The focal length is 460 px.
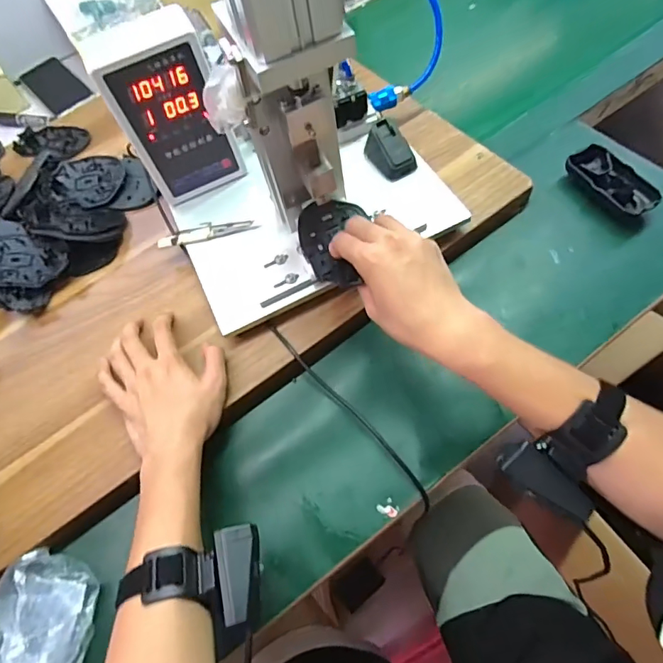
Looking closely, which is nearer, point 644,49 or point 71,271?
point 71,271

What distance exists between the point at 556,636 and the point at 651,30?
98.0 cm

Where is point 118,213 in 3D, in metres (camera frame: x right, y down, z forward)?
(-0.286, -0.158, 0.618)

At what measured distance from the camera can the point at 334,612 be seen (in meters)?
1.002

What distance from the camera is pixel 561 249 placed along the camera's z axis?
54.0 cm

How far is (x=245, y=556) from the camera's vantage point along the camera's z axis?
0.359 m

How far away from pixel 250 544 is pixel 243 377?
0.172 m

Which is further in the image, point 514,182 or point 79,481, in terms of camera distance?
point 514,182

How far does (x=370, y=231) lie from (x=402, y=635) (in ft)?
3.000

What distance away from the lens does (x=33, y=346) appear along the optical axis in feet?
1.804

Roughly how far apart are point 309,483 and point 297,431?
5.4 cm

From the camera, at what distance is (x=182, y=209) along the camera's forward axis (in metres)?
0.584

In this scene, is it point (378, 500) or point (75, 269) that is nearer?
point (378, 500)

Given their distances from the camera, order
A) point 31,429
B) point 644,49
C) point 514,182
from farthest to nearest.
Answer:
point 644,49, point 514,182, point 31,429

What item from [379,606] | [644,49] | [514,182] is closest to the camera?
[514,182]

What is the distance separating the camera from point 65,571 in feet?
1.391

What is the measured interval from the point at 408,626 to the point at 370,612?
8.5cm

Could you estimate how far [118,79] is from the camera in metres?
0.449

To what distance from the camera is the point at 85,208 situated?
2.017 feet

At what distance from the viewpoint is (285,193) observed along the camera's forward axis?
0.462m

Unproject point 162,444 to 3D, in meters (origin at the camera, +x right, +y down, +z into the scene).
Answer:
(-0.153, 0.102, 0.418)

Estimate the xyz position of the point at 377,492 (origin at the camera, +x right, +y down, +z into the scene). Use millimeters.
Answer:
(44, 155, 445)

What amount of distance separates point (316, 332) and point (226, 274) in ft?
0.395
